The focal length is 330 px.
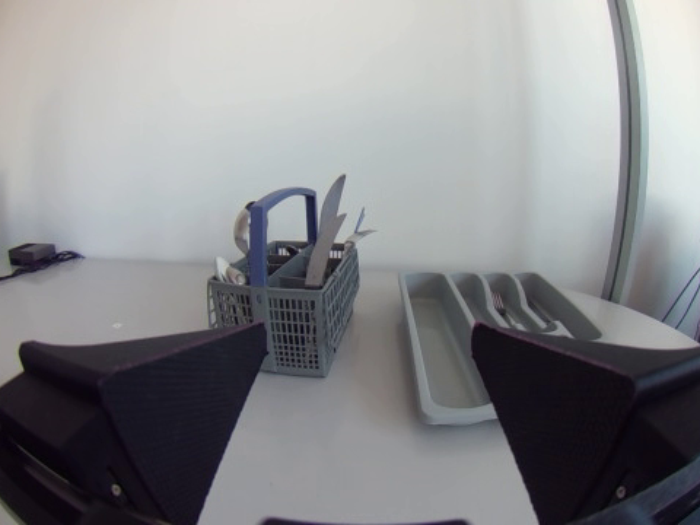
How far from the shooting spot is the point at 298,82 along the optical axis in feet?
2.315

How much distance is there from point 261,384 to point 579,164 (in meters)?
0.894

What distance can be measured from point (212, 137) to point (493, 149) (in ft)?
2.317

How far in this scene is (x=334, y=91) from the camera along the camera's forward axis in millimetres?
707

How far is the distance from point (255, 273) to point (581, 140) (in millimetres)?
862

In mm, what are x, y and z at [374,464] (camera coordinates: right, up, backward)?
(18, -181, -257)

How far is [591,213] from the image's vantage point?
742 mm

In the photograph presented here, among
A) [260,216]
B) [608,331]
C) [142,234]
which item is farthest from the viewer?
[142,234]

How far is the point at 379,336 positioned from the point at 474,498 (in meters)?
0.300

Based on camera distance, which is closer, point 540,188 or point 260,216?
point 260,216

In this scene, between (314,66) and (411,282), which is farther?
(314,66)

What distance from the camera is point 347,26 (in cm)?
65.6

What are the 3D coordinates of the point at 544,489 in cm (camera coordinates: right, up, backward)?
(4.3, -5.3, -5.2)

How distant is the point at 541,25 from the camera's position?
0.603 metres

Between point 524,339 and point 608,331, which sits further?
point 608,331

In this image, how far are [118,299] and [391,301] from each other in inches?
22.55

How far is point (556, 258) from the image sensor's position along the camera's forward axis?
78.5 centimetres

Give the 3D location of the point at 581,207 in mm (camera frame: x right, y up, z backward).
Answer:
(630, 144, -740)

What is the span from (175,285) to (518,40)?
3.382 ft

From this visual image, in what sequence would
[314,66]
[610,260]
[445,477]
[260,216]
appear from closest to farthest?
[445,477]
[260,216]
[610,260]
[314,66]

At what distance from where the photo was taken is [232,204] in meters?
0.799

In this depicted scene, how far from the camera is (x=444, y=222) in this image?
780mm

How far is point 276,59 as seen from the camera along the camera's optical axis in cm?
68.9
